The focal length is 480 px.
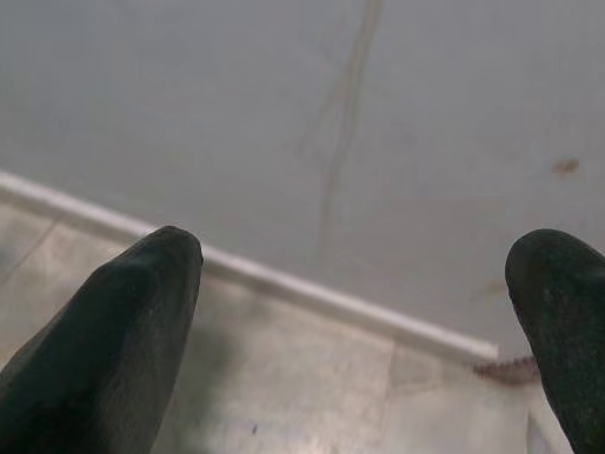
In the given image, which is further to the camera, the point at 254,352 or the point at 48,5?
the point at 254,352

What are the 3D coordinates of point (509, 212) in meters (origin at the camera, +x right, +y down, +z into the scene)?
(0.143, -0.010, 0.328)

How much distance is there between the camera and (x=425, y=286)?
19.92 inches

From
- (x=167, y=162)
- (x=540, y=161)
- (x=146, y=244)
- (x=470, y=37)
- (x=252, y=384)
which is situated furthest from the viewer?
(x=252, y=384)

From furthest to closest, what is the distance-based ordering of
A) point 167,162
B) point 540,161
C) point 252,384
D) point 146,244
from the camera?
point 252,384
point 167,162
point 540,161
point 146,244

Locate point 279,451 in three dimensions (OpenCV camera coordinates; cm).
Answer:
(-3.2, 30.8, 65.8)

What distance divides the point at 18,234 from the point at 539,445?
84.1cm

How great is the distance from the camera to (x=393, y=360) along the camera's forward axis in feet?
2.33

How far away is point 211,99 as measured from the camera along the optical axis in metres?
0.33

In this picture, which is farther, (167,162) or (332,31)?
(167,162)

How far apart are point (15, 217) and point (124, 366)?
32.17 inches

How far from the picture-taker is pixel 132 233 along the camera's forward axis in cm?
68.0

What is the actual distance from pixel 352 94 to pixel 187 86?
0.12 m

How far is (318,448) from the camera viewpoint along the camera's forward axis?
2.169ft

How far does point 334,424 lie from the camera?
674 millimetres

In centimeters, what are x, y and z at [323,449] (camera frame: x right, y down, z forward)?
(2.8, 30.9, 66.1)

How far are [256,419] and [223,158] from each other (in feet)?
1.39

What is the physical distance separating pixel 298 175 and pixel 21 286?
55.0 cm

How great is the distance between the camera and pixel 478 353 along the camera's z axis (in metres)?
0.64

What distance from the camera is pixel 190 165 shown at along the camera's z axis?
17.11 inches

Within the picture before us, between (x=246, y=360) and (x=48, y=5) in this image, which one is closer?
(x=48, y=5)

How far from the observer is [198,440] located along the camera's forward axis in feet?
2.15

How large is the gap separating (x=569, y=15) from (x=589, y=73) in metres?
0.03
